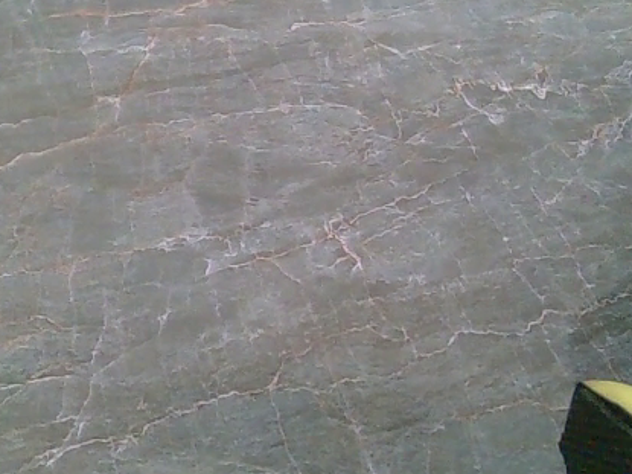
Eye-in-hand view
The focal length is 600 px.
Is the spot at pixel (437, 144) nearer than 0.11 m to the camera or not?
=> nope
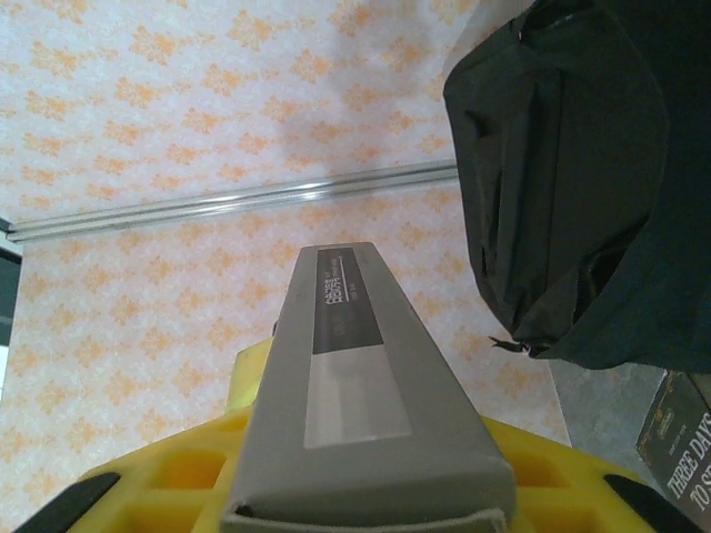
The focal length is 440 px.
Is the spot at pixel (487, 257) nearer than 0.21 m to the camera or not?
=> nope
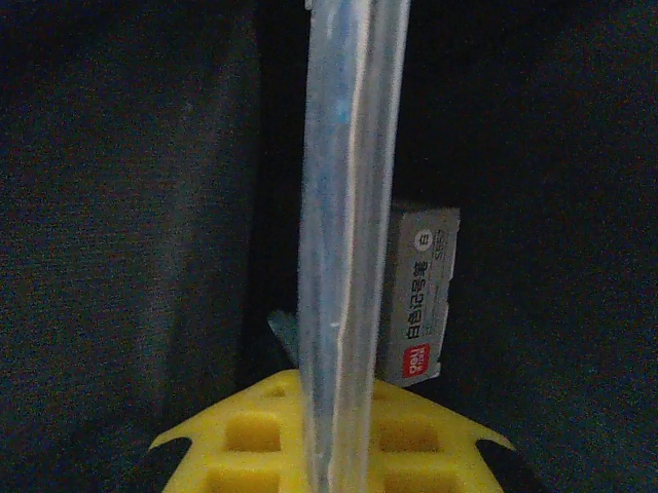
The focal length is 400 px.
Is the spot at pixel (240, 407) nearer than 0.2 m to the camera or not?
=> yep
